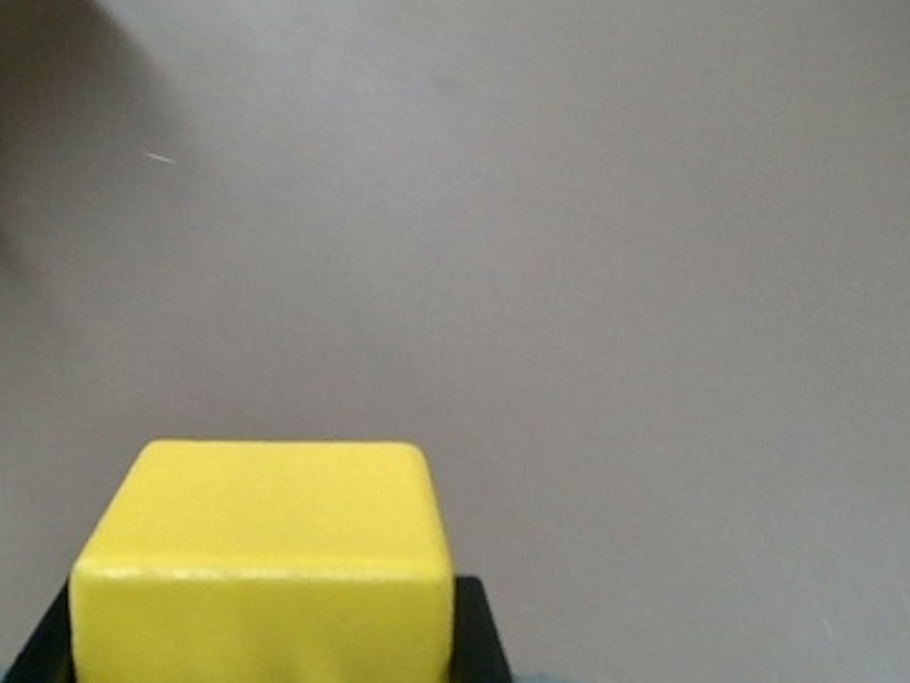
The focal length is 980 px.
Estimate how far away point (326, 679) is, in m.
0.127
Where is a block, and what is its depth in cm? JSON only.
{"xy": [258, 583], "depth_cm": 12.6}
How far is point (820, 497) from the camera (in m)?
0.401
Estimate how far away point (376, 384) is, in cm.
39.9
